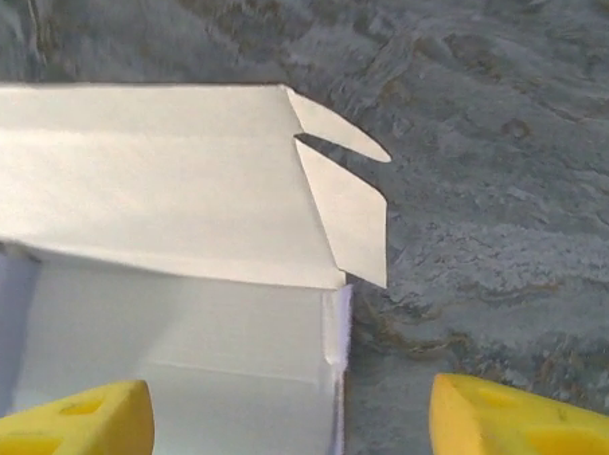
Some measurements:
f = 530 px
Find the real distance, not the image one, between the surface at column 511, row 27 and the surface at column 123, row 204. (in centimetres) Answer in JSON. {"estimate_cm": 24.2}
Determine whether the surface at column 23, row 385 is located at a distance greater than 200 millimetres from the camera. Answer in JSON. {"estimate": true}
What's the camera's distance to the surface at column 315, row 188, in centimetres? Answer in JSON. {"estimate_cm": 17.0}
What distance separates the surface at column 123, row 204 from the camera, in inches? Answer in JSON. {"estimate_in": 8.1}
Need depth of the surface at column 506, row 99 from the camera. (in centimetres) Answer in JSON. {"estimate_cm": 29.7}
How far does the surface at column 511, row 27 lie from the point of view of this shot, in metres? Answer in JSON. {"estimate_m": 0.304}
